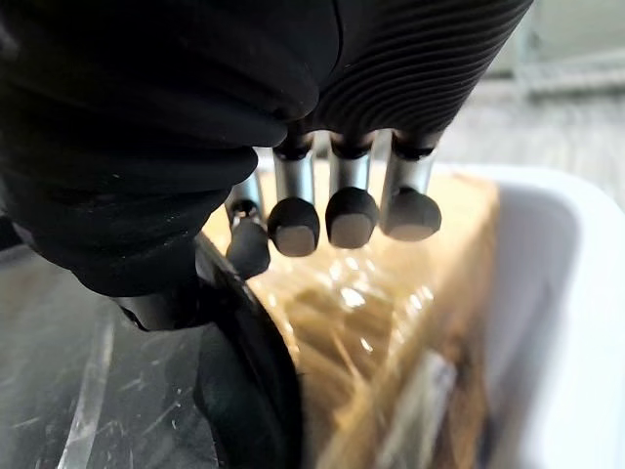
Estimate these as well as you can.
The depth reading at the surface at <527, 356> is 13 centimetres.
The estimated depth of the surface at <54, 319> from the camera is 17 centimetres.
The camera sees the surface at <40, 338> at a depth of 16 centimetres.
